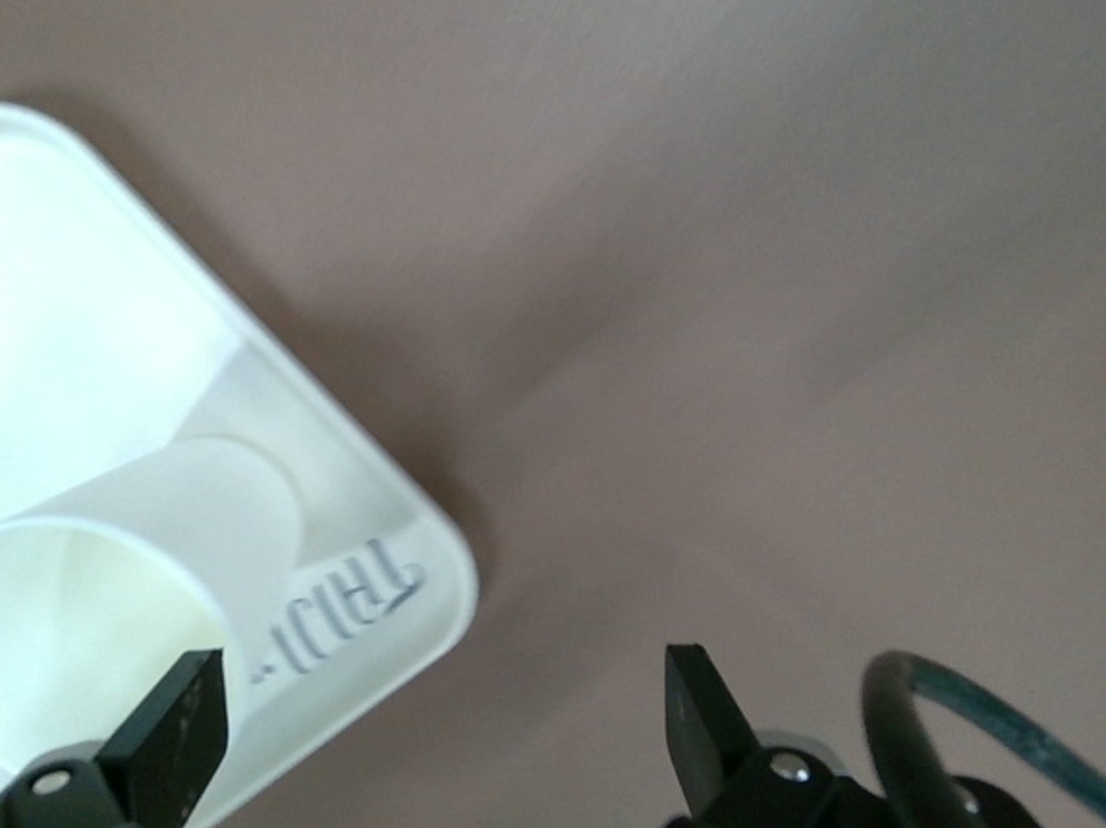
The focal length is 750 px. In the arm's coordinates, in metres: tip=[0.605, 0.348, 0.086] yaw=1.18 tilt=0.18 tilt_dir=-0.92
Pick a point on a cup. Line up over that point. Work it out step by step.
Cup: at (58, 614)
Going straight down, the gripper lands at: (482, 497)
Gap right in the picture ≈ -0.107 m
Gap up in the picture ≈ -0.008 m
Picture right, in the arm's axes = (cos(yaw), sin(yaw)) = (cos(1.18), sin(1.18)) = (0.381, 0.925)
Picture up, in the arm's axes = (-sin(yaw), cos(yaw)) = (-0.925, 0.381)
Move = gap right × picture right + gap up × picture up = -0.107 × (0.381, 0.925) + (-0.008) × (-0.925, 0.381) = (-0.033, -0.102) m
Goal = tip + move = (0.605, 0.348) + (-0.033, -0.102) = (0.572, 0.246) m
Distance to move = √((-0.033)² + (-0.102)²) = 0.107 m
Already lined up (within 0.02 m)? 0.107 ≥ 0.02, so no
